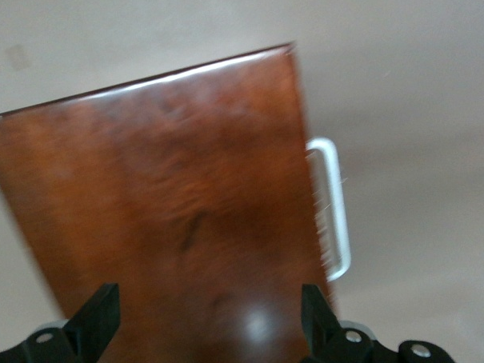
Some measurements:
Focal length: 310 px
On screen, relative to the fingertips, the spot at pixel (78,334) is lower.
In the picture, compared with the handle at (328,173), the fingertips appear lower.
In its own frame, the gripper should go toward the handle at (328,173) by 16.1 cm right and 3.7 cm up.
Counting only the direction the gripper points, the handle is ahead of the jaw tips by 32.0 cm.
